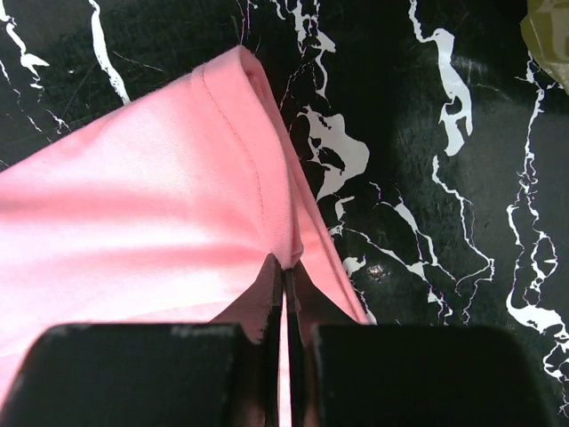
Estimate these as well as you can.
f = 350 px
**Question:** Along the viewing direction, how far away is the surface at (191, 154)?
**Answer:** Approx. 15.2 centimeters.

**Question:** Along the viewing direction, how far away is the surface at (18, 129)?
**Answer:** Approx. 17.6 centimeters.

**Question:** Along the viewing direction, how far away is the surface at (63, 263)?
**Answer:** Approx. 18.5 centimeters.

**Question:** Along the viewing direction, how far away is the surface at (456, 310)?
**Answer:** Approx. 18.8 centimeters.

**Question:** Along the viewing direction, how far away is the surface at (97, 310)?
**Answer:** Approx. 19.7 centimeters.

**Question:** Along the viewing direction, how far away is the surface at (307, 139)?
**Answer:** Approx. 16.1 centimeters.

